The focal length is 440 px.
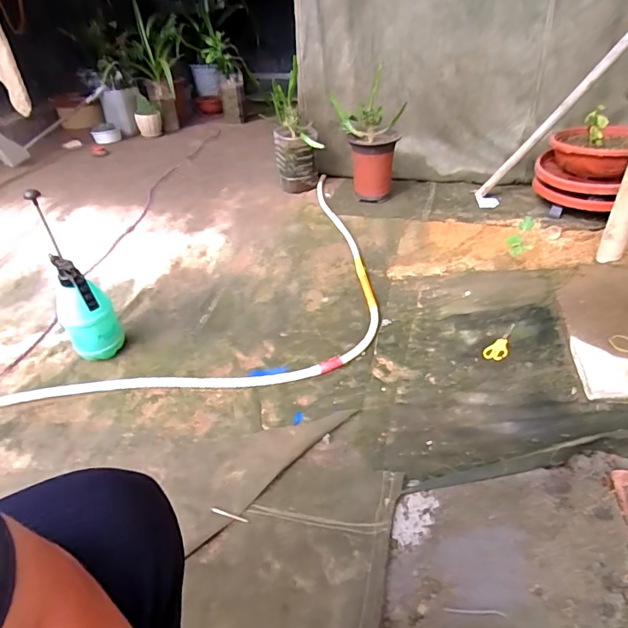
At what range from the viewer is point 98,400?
1074 millimetres

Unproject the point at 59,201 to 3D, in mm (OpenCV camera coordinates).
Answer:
(-1058, -466, 1827)

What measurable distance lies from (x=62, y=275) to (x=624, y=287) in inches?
50.92

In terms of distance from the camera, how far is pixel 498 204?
1452mm

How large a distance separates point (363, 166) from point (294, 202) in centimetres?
30.3

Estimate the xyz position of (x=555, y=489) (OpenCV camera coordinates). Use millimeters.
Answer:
(373, 270, 679)

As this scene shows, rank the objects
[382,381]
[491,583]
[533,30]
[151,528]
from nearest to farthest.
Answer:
[151,528], [491,583], [382,381], [533,30]

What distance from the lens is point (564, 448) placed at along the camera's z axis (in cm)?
71.3

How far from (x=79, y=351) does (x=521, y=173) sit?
1502 mm

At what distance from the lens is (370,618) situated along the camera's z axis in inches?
25.30

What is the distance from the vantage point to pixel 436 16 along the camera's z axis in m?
1.337

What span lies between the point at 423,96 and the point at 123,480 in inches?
62.24

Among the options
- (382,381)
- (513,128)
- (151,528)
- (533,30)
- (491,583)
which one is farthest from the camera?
(513,128)

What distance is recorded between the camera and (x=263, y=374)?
1068 mm

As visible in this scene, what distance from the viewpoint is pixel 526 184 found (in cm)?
153.6

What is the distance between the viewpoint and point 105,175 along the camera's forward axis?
2081 millimetres

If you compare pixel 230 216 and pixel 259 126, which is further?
pixel 259 126

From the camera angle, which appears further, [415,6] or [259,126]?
[259,126]

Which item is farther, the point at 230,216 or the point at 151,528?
the point at 230,216

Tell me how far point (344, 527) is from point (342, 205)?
1.097 metres

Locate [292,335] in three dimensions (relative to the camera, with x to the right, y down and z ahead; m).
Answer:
(-0.057, 0.057, 1.190)

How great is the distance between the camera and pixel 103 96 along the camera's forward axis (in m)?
2.460

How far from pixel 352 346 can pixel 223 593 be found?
59.7cm
